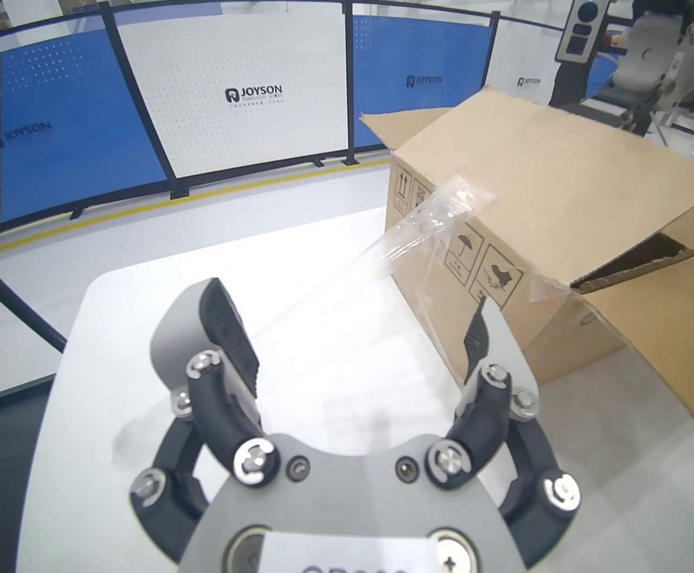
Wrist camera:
Prompt: Which is more close to camera, the spot at column 200, row 188 or the box seen at column 542, row 217?
Response: The box seen at column 542, row 217, I think.

Prompt: Along the viewing direction, how far away is the spot at column 129, row 40 (meters)?
Response: I'd estimate 1.34 m.

Prompt: Tell me the distance between the spot at column 102, row 44 and the box seen at column 542, row 217. Measure in meters.
Response: Close to 2.35 m.

Prompt: I'd like to know which is nearer the camera: the spot at column 564, row 438 or the spot at column 102, row 44.
Response: Should be the spot at column 564, row 438.

